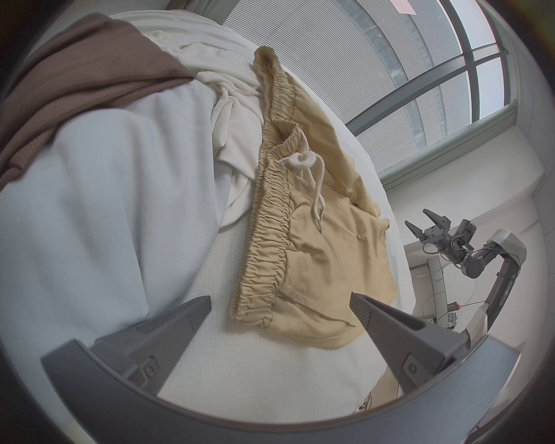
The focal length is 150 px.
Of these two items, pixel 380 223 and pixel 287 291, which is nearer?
pixel 287 291

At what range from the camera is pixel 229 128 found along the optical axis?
107mm

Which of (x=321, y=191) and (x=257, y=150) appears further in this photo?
(x=321, y=191)

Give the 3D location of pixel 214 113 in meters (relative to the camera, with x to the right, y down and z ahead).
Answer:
(-0.053, -0.093, 0.104)

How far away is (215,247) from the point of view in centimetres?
10.4

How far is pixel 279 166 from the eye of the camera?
13.5cm

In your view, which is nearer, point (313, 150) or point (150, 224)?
point (150, 224)

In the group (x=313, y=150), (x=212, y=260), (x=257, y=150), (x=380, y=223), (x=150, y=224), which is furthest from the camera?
(x=380, y=223)

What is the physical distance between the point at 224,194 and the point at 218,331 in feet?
0.319

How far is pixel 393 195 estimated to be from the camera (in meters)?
1.639

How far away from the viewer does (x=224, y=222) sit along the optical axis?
0.362 feet

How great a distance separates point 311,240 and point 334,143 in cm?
13.4

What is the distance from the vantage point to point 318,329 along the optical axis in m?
0.113

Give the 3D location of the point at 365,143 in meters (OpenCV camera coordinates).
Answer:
(0.892, -0.790, 1.257)

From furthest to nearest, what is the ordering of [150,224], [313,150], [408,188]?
[408,188]
[313,150]
[150,224]

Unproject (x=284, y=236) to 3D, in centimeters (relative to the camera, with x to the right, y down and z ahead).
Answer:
(0.6, 1.1, 11.6)

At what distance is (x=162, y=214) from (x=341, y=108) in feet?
5.050

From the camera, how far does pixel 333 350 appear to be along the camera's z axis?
0.432 ft

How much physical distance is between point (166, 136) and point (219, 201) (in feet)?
0.192

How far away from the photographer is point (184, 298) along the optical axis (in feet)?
0.248

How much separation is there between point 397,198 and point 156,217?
88.75 inches

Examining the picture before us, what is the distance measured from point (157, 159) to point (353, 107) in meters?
1.571

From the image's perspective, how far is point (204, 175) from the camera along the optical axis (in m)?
0.094
